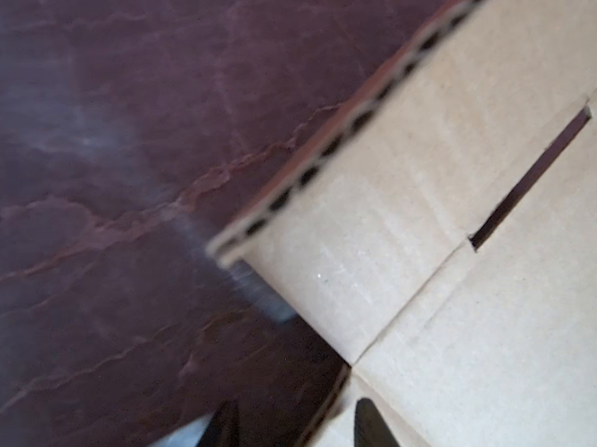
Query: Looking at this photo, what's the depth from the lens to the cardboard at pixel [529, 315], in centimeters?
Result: 13
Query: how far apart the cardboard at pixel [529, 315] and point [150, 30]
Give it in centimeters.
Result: 16
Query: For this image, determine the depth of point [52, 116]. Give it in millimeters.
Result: 84
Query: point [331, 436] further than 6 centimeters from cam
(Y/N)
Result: Y
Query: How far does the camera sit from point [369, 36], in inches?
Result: 5
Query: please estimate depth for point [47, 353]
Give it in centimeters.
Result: 9
